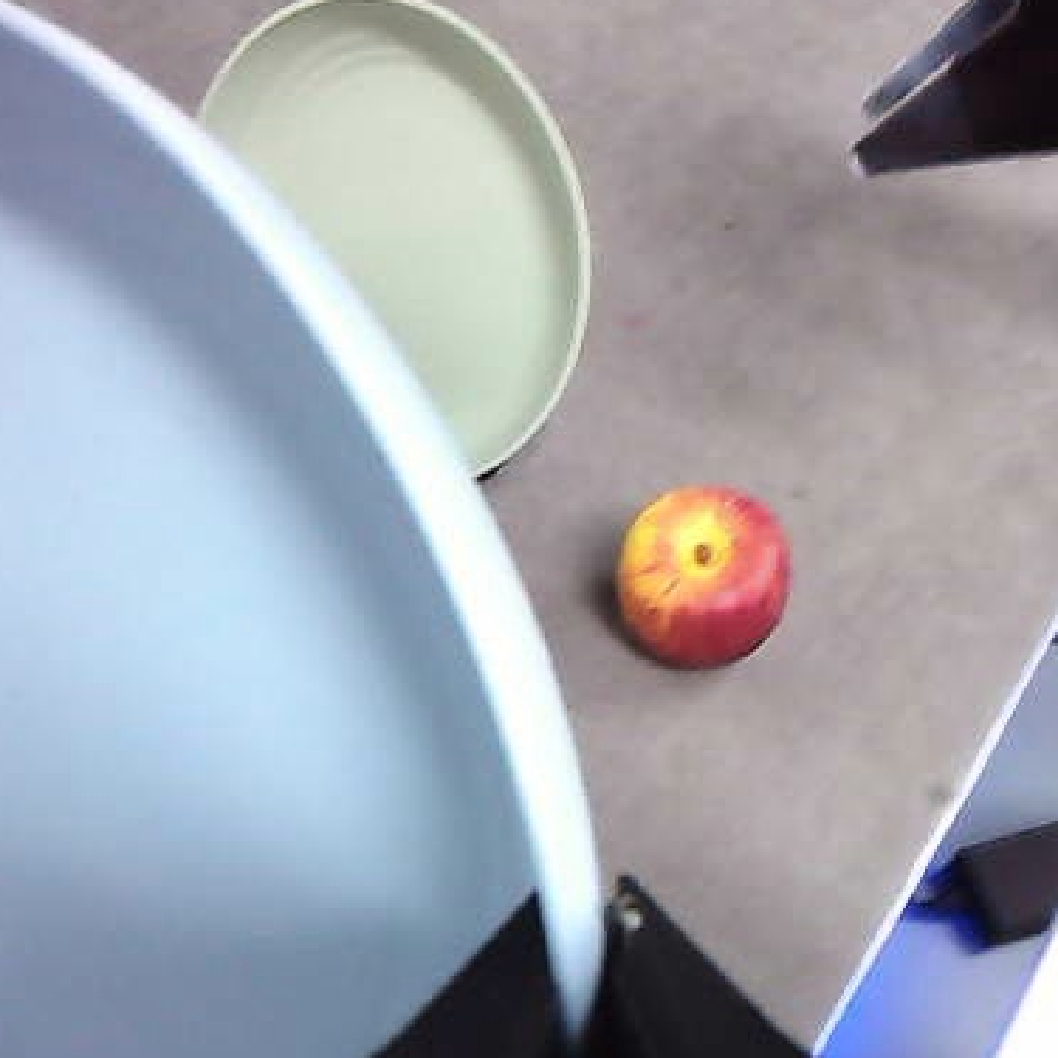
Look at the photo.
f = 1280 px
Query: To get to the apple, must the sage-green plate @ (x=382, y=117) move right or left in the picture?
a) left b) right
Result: b
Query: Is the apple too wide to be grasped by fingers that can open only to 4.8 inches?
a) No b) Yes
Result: a
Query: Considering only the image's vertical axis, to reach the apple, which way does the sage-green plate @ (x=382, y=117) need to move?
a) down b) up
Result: a
